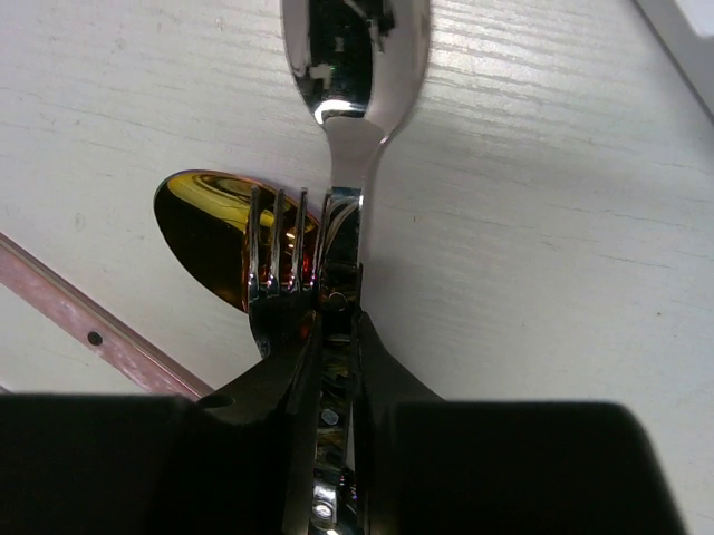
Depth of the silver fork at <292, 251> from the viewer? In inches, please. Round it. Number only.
5

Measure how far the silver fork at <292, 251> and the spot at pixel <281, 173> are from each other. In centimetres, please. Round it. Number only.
3

